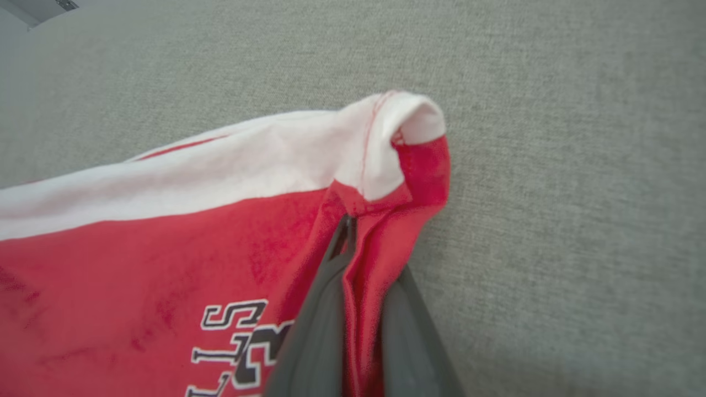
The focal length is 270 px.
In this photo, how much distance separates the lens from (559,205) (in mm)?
89

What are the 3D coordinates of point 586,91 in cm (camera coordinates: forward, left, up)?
(10.0, -8.8, 4.0)

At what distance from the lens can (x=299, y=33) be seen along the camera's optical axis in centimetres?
15.2

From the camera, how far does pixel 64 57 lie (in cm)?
22.5

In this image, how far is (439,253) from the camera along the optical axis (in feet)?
0.30

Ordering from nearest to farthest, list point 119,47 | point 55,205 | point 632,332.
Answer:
point 632,332 < point 55,205 < point 119,47

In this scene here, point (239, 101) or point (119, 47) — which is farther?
point (119, 47)

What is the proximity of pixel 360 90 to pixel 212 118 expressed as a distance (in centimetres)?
7.8

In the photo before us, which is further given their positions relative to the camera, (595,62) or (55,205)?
(55,205)

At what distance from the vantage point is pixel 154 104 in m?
0.16

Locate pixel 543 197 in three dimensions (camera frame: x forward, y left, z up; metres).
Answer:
(0.091, -0.064, 0.000)

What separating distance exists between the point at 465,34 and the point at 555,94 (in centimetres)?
4.9

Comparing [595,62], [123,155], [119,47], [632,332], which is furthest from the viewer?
[119,47]

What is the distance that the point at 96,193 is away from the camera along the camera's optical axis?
0.405 ft

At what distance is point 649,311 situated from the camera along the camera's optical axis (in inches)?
2.91

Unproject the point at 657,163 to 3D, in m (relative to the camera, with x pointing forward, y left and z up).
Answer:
(0.085, -0.101, 0.011)

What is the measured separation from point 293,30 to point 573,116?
0.469 feet

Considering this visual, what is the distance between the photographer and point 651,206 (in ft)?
0.27

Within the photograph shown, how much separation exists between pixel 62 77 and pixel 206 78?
0.17m

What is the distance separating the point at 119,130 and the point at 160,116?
31 millimetres

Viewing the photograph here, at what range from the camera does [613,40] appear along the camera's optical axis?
0.10 metres

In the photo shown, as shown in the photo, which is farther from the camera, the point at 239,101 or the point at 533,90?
the point at 239,101

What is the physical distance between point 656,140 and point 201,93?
201 mm
